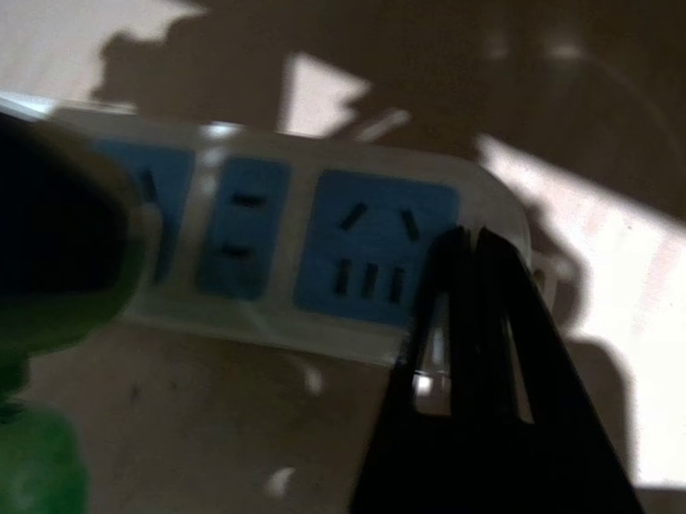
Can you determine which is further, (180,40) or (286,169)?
(180,40)

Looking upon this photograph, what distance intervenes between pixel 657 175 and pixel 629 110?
17 mm

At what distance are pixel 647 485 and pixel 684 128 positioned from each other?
0.265 ft

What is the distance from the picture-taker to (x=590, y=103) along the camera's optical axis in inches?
4.99

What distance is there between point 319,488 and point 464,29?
0.381 ft

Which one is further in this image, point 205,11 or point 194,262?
point 205,11

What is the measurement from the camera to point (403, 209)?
104 millimetres

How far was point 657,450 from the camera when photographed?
108 millimetres

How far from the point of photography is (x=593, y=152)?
124 mm

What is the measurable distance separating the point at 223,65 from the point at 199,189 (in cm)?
5.5

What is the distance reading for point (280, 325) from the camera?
106 mm

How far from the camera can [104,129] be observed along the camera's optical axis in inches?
4.80

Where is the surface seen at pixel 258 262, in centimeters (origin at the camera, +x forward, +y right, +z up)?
(10.7, -1.6, -0.1)

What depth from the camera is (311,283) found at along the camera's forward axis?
10.5 centimetres

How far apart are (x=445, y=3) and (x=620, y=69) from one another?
48mm

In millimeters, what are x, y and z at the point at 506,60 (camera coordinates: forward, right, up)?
(134, 41, 49)

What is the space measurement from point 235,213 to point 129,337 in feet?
0.175

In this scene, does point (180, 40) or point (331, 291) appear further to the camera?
point (180, 40)

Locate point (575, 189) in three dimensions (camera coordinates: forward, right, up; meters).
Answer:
(0.123, 0.054, 0.016)

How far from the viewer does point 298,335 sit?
10.6cm

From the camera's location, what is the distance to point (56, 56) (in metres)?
0.167
